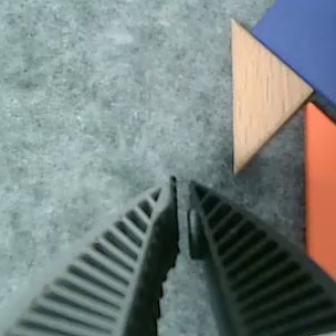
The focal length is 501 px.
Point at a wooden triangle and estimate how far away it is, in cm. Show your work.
Position in the image: (261, 91)
Opposite edges: (232, 96), (310, 95)
Size in pixels = √((310 − 232)² + (96 − 95)²) = 78 px
Real size ≈ 2.1 cm
Distance from the camera = focal length × real size / size in pixels = 501 × 2.1 / 78 = 13.5 cm
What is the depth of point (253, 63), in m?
0.137
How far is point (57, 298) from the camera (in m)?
0.089
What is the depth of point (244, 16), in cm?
15.3
